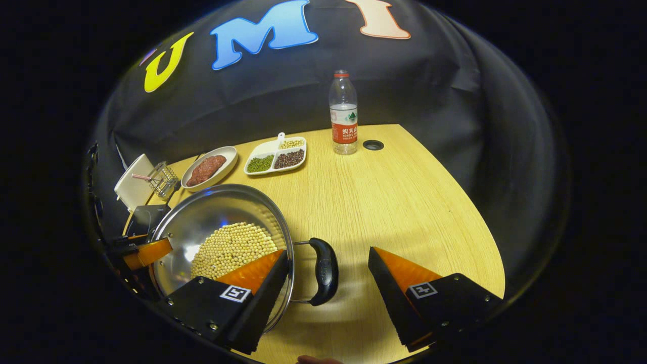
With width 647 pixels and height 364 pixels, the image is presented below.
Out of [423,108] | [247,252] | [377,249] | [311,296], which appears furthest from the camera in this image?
[423,108]

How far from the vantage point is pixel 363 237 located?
0.215m

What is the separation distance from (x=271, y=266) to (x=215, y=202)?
0.627 ft

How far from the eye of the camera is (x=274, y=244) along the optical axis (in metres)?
0.201

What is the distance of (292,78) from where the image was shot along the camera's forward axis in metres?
0.371

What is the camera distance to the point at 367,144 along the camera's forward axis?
0.405m

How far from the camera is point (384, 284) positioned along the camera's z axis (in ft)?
0.301

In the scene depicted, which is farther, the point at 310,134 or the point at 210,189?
the point at 310,134

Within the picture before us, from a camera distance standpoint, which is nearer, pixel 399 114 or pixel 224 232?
pixel 224 232

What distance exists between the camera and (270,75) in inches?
13.95

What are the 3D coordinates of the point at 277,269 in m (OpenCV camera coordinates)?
(-0.037, 0.073, 0.107)

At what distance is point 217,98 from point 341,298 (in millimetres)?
661

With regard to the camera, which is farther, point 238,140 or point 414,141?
point 238,140

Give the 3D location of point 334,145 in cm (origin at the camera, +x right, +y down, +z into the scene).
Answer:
(2.5, -11.0, 37.7)

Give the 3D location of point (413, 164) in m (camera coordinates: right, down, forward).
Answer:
(0.199, -0.055, 0.322)

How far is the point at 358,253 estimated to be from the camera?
198 mm

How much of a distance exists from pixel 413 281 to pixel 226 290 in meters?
0.115

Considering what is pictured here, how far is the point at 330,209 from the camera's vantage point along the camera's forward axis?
26.5 centimetres

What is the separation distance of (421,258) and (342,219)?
13.8 cm

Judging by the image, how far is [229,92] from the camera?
14.78 inches

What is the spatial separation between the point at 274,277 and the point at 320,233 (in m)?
0.138

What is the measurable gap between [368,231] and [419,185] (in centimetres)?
14.9

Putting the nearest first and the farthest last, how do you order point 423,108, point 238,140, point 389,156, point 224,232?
point 224,232 → point 389,156 → point 423,108 → point 238,140
